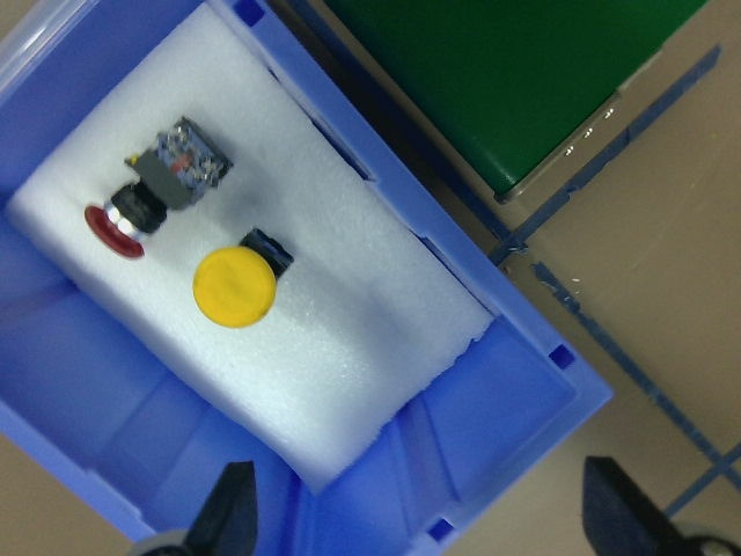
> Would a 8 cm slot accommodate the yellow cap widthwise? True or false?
True
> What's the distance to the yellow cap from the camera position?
Approximately 25.7 cm
